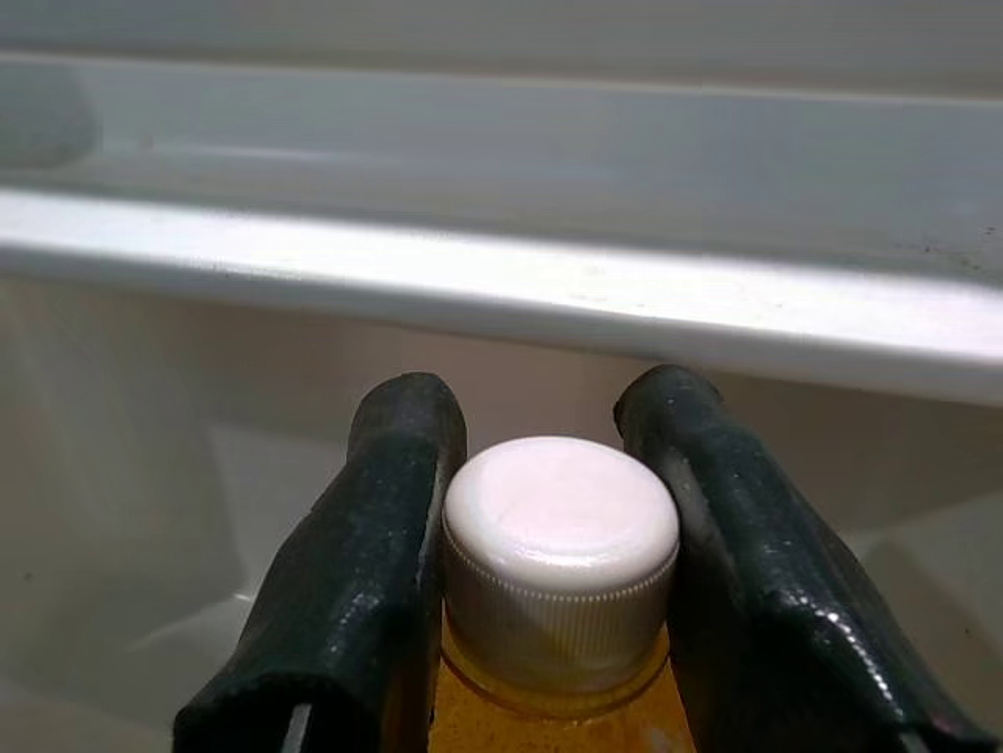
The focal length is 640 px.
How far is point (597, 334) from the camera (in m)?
0.11
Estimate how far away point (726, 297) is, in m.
0.10
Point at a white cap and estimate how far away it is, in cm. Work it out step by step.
Pixel: (561, 529)
Edge pixels: (561, 438), (561, 692)
Apparent span = 692 - 438 = 254 px
True span ~ 2.8 cm
Distance from the camera = focal length * true span / apparent span = 640 * 2.8 / 254 = 7.1 cm
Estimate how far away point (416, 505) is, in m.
0.07
